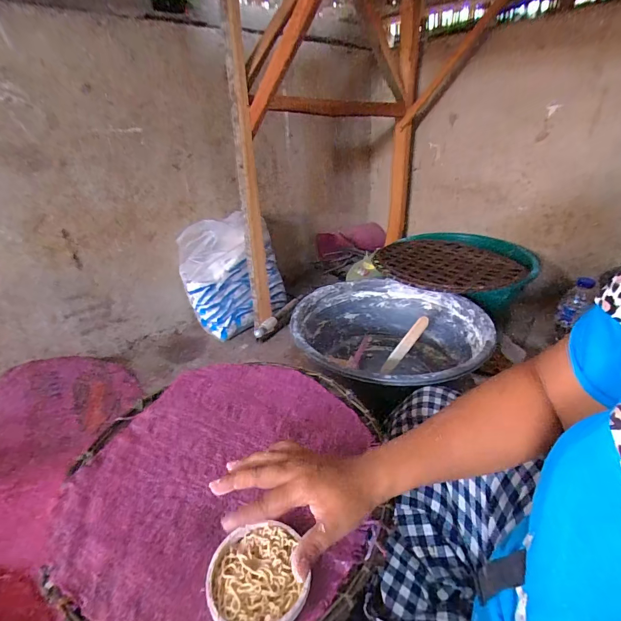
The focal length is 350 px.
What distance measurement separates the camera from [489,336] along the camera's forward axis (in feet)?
2.228

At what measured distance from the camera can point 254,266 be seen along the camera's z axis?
3.004ft

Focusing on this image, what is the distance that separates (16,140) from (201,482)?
2.377 ft

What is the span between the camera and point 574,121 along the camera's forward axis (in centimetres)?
91.9

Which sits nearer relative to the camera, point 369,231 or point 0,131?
point 0,131

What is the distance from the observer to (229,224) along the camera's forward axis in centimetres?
94.7

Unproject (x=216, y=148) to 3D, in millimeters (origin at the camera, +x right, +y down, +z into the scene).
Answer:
(-251, -434, 939)

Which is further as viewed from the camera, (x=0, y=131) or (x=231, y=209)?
(x=231, y=209)

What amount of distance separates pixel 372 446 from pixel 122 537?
27.4 cm

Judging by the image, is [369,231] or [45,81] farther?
[369,231]

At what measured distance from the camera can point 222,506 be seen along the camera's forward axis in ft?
1.202

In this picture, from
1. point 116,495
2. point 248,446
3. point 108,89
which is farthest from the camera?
point 108,89

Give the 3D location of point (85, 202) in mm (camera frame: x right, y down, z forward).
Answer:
(-500, -239, 779)

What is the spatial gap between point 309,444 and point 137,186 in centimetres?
74.1

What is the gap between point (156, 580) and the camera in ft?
0.997

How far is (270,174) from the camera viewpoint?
107.9 cm

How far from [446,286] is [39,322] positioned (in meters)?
0.940

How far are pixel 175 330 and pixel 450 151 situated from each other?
106.3 centimetres

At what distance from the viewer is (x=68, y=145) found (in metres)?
0.720

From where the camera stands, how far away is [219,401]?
491 mm

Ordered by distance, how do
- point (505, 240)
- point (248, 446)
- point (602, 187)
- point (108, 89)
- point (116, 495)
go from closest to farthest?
point (116, 495), point (248, 446), point (108, 89), point (602, 187), point (505, 240)

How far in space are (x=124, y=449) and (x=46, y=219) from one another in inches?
22.95

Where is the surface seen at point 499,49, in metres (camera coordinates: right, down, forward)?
(0.533, -0.737, 0.993)
